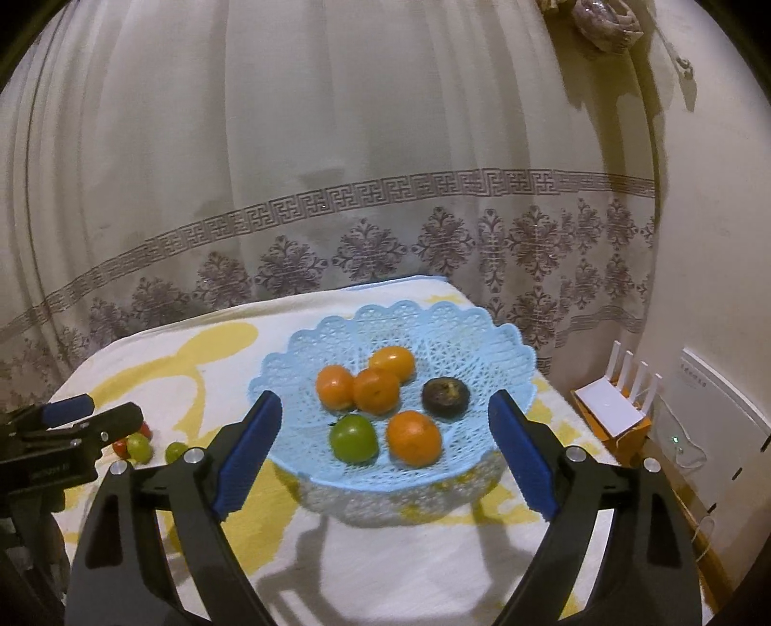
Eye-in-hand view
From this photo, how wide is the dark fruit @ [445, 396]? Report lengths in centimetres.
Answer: 3.8cm
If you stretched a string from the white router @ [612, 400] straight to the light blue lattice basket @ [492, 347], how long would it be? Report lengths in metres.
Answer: 0.788m
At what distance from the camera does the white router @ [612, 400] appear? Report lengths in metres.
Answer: 0.680m
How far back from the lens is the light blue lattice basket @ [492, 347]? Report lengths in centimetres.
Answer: 24.3cm
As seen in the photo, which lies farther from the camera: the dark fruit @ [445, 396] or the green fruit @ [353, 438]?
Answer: The dark fruit
